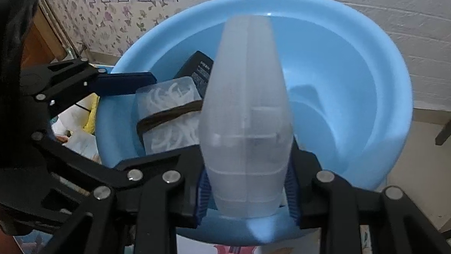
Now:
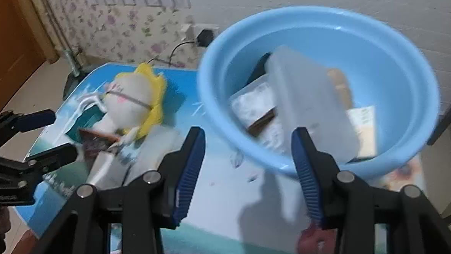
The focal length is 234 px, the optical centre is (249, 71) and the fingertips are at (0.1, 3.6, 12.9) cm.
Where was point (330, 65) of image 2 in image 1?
[288, 60]
